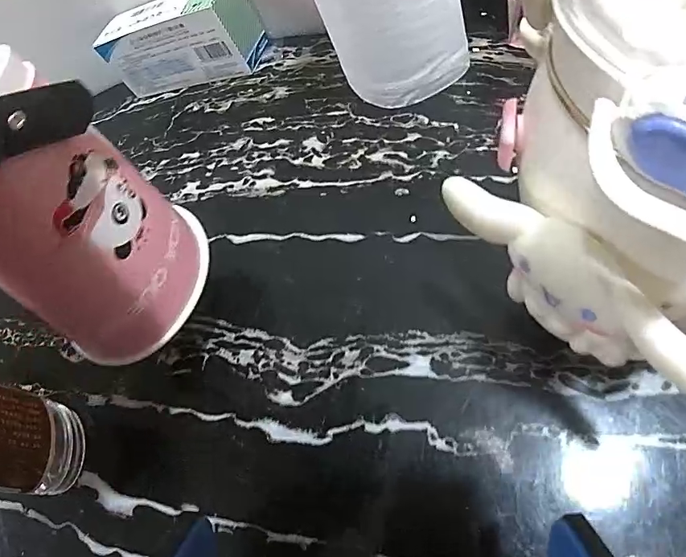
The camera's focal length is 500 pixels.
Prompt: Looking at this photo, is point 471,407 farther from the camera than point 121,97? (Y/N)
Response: N

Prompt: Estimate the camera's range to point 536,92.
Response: 126 millimetres

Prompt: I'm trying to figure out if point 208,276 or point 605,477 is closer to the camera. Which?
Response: Point 605,477

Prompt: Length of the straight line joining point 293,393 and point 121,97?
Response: 342 millimetres

